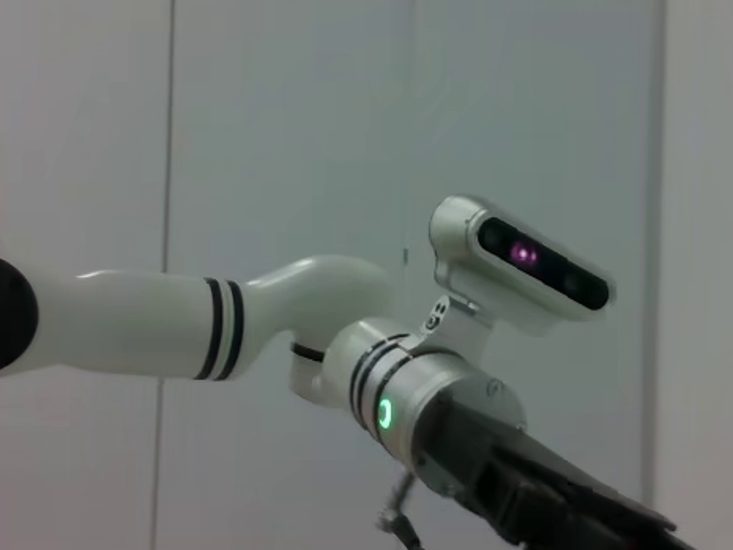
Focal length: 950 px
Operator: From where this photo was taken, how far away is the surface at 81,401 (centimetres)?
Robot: 140.3
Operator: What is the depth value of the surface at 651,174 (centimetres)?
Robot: 128.4
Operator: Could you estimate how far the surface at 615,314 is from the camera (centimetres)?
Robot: 128.8
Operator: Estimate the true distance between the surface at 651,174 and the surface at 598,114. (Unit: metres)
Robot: 0.111
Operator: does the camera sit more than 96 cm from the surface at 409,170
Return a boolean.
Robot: True
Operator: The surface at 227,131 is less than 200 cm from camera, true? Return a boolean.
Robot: True
